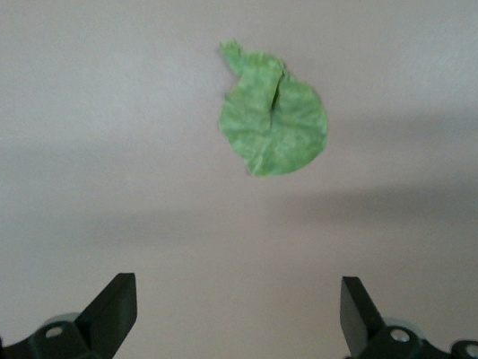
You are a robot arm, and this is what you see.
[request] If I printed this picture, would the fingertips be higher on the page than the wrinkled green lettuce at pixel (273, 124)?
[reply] No.
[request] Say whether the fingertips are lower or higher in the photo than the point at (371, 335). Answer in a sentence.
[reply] The fingertips are higher in the photo.
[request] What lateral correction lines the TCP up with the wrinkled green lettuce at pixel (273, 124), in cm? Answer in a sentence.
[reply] The lateral move that lines the hand up with the wrinkled green lettuce at pixel (273, 124) is 2.2 cm right.
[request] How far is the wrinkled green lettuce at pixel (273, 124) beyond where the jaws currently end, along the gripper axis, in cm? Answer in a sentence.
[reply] For the fingertips to be even with the wrinkled green lettuce at pixel (273, 124), the arm must advance 19.9 cm.
